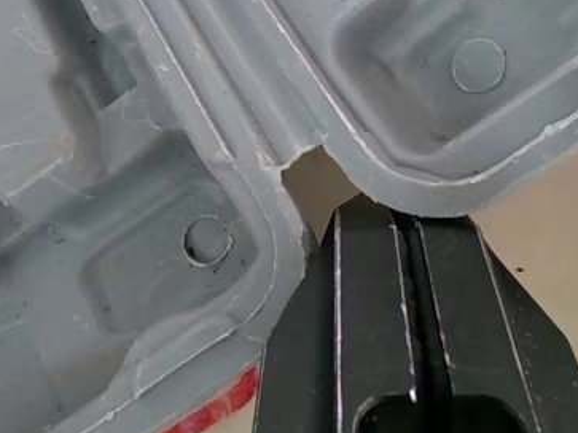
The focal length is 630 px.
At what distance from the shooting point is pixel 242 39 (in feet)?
0.308

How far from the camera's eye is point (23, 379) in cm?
10.9

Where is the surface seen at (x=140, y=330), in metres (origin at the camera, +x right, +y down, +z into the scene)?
(-0.024, 0.019, 0.106)

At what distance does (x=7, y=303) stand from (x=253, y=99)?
5.8cm

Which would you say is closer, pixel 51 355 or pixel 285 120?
pixel 285 120

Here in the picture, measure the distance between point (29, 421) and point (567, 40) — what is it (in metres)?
0.108

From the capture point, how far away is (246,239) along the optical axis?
0.102m

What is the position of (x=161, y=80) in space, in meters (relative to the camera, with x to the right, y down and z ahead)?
(-0.019, -0.021, 0.093)

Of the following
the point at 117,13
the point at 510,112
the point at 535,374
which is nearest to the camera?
the point at 535,374

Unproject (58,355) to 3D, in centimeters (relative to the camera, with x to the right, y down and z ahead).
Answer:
(-3.9, 2.4, 10.9)

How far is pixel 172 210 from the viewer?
0.106 metres

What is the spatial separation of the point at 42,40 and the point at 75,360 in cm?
5.4

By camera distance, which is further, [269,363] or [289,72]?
[289,72]

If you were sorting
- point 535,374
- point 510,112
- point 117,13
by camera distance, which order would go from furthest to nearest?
point 117,13 > point 510,112 > point 535,374

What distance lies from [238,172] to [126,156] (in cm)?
2.6

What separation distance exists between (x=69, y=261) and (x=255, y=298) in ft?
0.143

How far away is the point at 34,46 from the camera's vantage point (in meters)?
0.104

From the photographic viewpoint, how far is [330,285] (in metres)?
0.075

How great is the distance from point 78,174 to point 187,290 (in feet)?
0.084

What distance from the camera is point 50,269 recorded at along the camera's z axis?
11.1 centimetres

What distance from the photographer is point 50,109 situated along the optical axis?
0.102 m

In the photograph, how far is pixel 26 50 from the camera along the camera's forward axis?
0.105 metres
